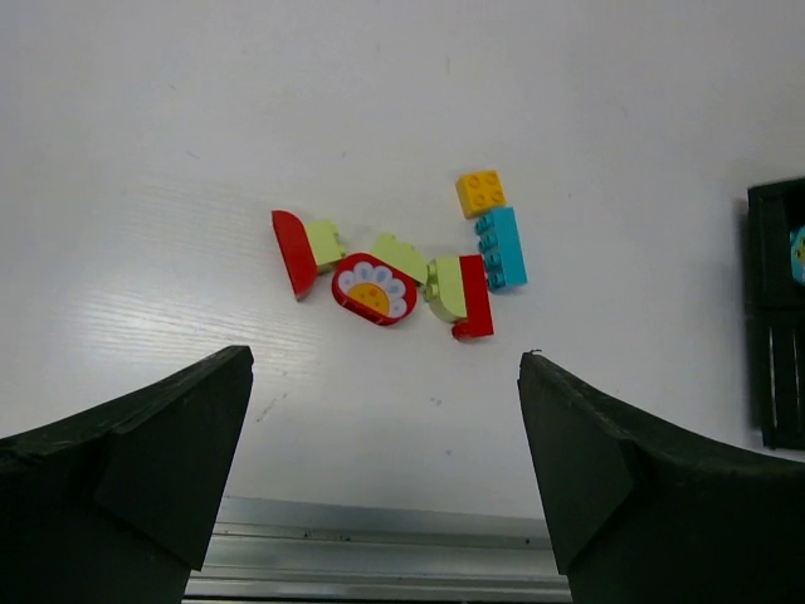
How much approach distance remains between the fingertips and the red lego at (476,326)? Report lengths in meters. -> Around 0.143m
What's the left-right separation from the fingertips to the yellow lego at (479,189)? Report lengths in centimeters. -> Right 6.7cm
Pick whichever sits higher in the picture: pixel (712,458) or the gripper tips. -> The gripper tips
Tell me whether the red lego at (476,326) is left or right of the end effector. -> Right
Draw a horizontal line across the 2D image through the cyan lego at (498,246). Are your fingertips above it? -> No
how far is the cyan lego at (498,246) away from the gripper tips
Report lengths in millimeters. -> Around 259mm
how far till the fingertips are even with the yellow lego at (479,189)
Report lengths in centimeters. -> Around 25.0cm
